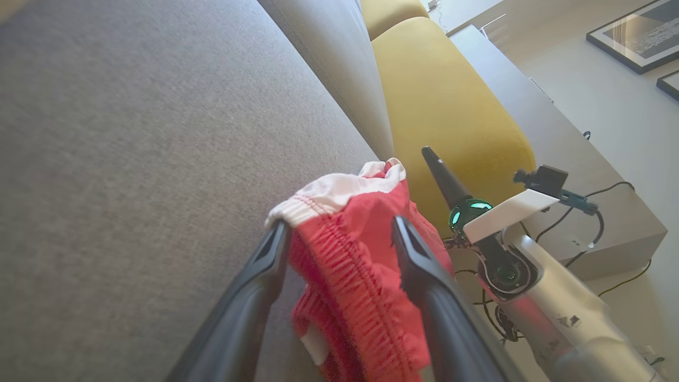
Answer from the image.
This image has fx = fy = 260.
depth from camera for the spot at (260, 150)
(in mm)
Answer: approx. 156 millimetres
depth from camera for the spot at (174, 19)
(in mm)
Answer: approx. 136 millimetres
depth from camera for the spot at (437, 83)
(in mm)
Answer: approx. 916 millimetres
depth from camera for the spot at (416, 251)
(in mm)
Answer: approx. 85 millimetres
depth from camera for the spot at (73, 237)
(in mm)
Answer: approx. 73 millimetres
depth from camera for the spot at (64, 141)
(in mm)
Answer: approx. 78 millimetres
